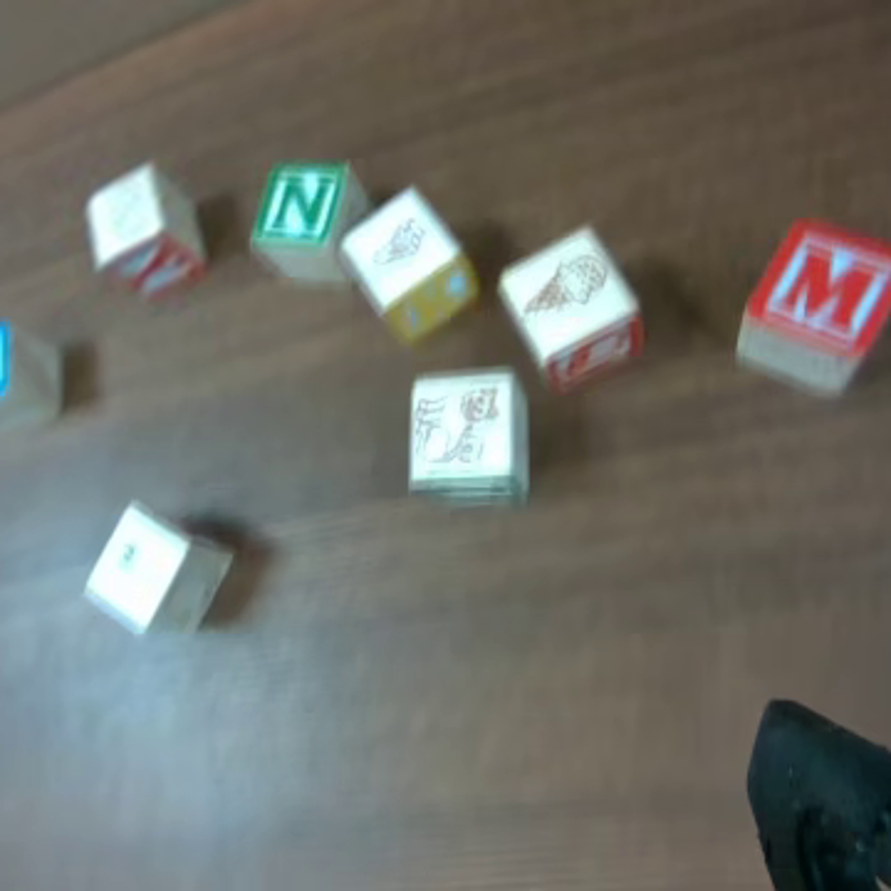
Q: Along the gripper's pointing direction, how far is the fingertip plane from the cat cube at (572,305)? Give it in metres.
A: ~0.153 m.
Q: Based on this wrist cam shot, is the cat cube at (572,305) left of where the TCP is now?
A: No.
